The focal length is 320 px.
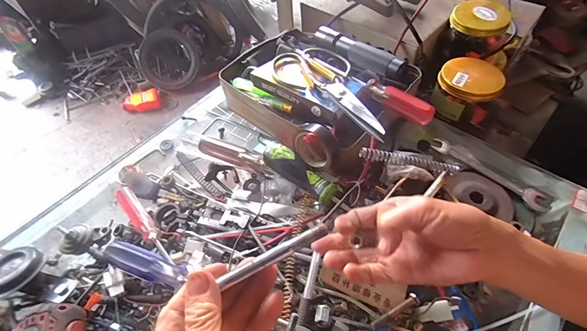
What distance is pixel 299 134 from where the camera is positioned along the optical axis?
15.15 inches

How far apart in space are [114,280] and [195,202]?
121mm

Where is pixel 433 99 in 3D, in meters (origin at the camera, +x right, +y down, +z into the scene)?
(0.215, -0.101, 0.493)

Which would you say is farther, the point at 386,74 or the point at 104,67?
the point at 104,67

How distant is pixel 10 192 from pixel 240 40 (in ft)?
5.338

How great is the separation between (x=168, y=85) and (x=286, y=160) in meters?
1.931

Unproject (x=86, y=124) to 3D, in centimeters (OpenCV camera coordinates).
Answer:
(-122.3, -24.2, 190.8)

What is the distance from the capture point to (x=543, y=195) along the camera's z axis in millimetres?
403

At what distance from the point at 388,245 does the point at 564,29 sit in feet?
2.848

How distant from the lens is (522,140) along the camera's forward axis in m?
0.611

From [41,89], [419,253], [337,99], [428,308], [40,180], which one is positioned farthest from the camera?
[41,89]

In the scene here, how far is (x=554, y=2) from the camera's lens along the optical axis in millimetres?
777

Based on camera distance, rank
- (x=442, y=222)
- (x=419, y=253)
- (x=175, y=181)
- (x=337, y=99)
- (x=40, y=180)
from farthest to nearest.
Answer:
(x=40, y=180) → (x=175, y=181) → (x=337, y=99) → (x=419, y=253) → (x=442, y=222)

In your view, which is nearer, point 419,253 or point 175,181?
point 419,253

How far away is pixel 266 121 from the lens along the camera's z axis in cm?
45.0

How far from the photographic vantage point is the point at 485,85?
44.4cm

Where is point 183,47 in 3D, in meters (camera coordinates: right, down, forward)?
(-0.733, -0.783, 2.143)

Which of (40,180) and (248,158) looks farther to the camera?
(40,180)

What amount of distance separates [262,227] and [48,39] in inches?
99.46

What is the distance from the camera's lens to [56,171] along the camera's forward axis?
1686 mm

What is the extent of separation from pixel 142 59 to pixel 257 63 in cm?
184.1

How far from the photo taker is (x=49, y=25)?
2.135 m

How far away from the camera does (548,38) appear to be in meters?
0.790
